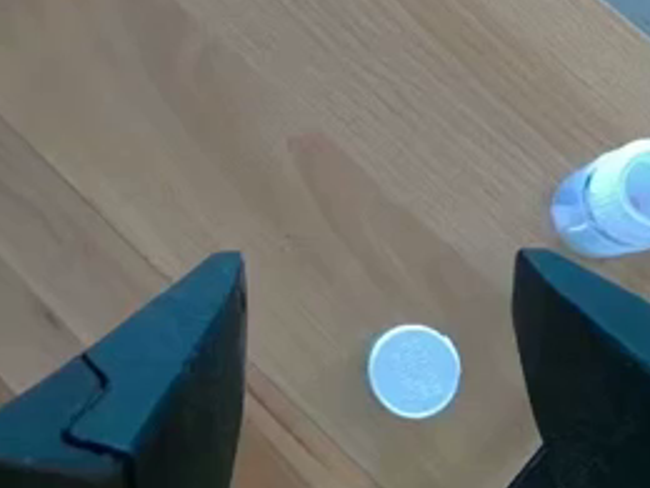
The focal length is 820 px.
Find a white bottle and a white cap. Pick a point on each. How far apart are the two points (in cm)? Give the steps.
White bottle: at (631, 201), depth ≈ 24.7 cm
White cap: at (413, 364), depth ≈ 23.7 cm
Difference across the image ≈ 8.2 cm
Depth difference = 24.7 - 23.7 = 1.0 cm
Total distance = √(difference across the image² + depth difference²) = √(8.2² + 1.0²) = 8.3 cm
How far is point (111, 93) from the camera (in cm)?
31.8
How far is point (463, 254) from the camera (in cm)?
30.3
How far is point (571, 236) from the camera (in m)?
0.292
